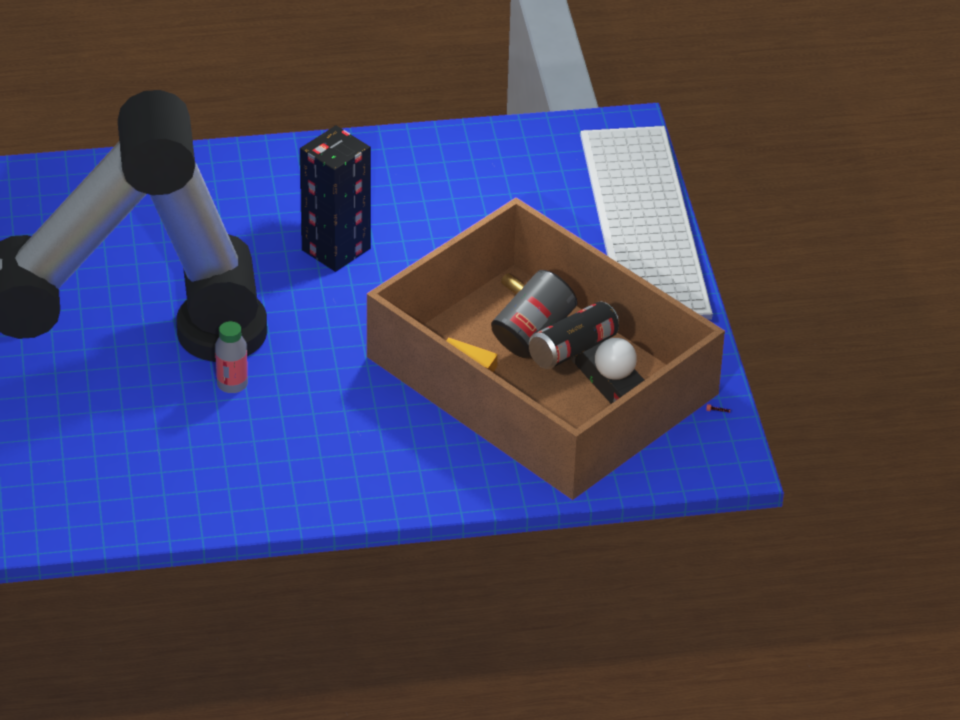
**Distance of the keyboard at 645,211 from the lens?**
15.6 feet

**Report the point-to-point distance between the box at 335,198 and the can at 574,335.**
1.4 feet

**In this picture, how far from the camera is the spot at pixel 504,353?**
14.9 feet

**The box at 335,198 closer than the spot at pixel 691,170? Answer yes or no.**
yes

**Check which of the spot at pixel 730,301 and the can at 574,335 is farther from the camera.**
the spot at pixel 730,301

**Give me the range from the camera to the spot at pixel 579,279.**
15.0 feet

